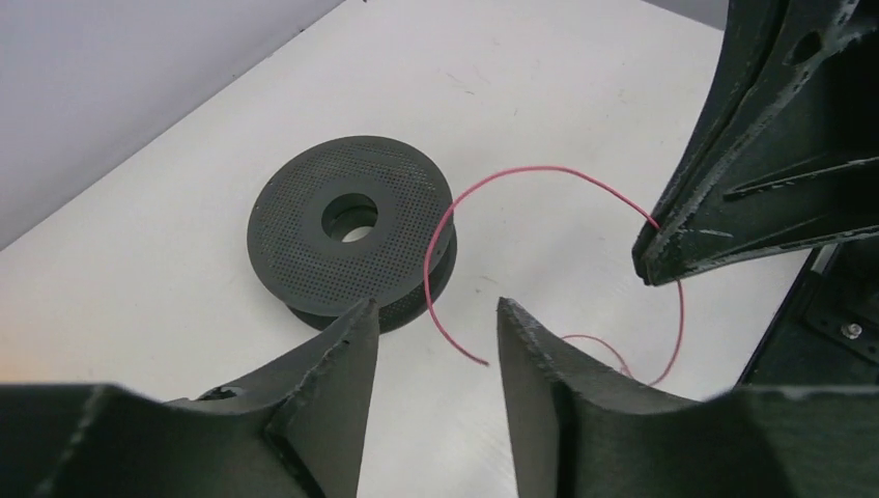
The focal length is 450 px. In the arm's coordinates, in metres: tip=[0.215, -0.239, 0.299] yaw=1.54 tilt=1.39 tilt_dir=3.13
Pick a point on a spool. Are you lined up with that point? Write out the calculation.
Spool: pixel (352, 202)
Spot straight below the gripper: (468, 431)
Gap right in the picture ≈ -0.113 m
Gap up in the picture ≈ 0.213 m
Picture right, in the arm's axes = (cos(yaw), sin(yaw)) = (cos(1.54), sin(1.54)) = (0.031, 1.000)
Picture up, in the arm's axes = (-sin(yaw), cos(yaw)) = (-1.000, 0.031)
Move = gap right · picture right + gap up · picture up = -0.113 · (0.031, 1.000) + 0.213 · (-1.000, 0.031) = (-0.217, -0.106) m
Target = tip + move = (0.215, -0.239) + (-0.217, -0.106) = (-0.002, -0.345) m
Length of the move = √((-0.217)² + (-0.106)²) = 0.242 m
Lined up (within 0.02 m)? 0.242 ≥ 0.02, so no
